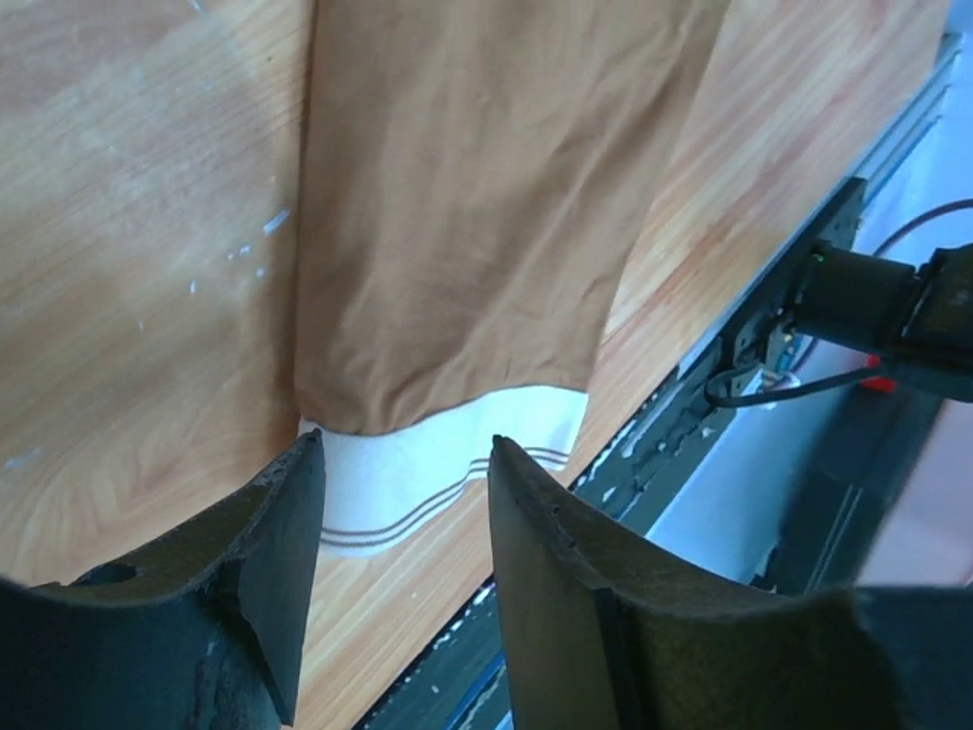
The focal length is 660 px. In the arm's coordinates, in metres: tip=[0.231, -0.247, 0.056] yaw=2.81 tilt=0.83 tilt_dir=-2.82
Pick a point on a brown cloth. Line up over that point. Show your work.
Brown cloth: at (496, 110)
Going straight down, the gripper lands at: (332, 403)
Gap right in the picture: about 0.069 m
Gap up in the picture: about 0.068 m
Picture right, in the arm's axes = (cos(yaw), sin(yaw)) = (cos(2.81), sin(2.81)) = (-0.946, 0.326)
Picture up, in the arm's axes = (-sin(yaw), cos(yaw)) = (-0.326, -0.946)
Move = gap right * picture right + gap up * picture up = 0.069 * (-0.946, 0.326) + 0.068 * (-0.326, -0.946) = (-0.087, -0.042) m
New position = tip + move = (0.231, -0.247) + (-0.087, -0.042) = (0.144, -0.289) m
Distance to move = sqrt((-0.087)^2 + (-0.042)^2) = 0.097 m
Lined up before moving (within 0.02 m)? 0.097 >= 0.02, so no
